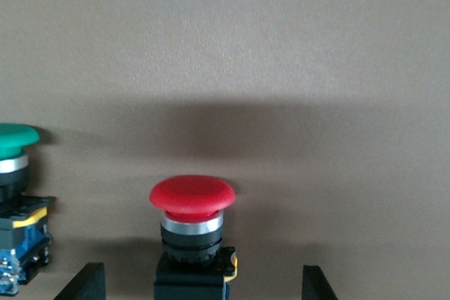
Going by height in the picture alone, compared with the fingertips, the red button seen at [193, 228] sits higher.
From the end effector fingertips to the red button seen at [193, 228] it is 30 mm.
